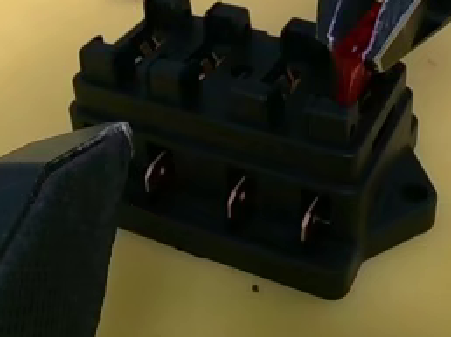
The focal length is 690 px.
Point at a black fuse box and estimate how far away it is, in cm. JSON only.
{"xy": [278, 182], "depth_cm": 12.5}
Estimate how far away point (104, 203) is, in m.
0.092
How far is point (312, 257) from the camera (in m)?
0.124
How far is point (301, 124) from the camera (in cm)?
12.3
